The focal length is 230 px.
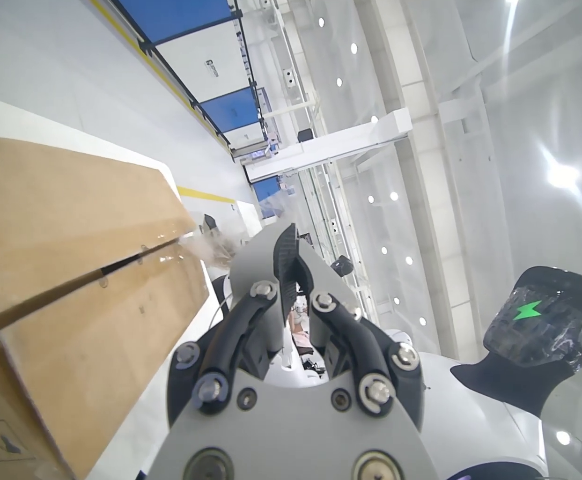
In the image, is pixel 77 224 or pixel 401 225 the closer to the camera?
pixel 77 224

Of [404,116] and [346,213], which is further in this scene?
[346,213]

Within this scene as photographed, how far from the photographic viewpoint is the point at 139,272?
0.24 metres

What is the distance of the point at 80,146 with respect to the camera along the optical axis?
0.41 metres

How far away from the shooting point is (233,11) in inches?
87.79

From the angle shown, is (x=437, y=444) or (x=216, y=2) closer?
(x=437, y=444)

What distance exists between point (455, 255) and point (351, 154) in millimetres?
4814

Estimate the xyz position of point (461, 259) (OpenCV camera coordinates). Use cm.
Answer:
(557.7, 64.8, 708.2)

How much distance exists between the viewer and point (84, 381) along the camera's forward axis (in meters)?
0.15

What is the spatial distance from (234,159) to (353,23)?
19.183 feet

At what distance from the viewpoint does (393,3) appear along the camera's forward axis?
6009 mm

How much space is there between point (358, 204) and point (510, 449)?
9211 millimetres

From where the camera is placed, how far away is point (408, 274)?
26.765ft

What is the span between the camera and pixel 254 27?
6273 mm

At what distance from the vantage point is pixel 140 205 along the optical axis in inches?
10.92

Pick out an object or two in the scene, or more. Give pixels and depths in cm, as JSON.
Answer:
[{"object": "box", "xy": [73, 219], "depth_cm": 17.8}]

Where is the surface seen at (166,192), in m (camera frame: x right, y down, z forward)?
(-0.201, -0.076, 0.358)

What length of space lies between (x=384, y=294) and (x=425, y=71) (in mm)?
7834
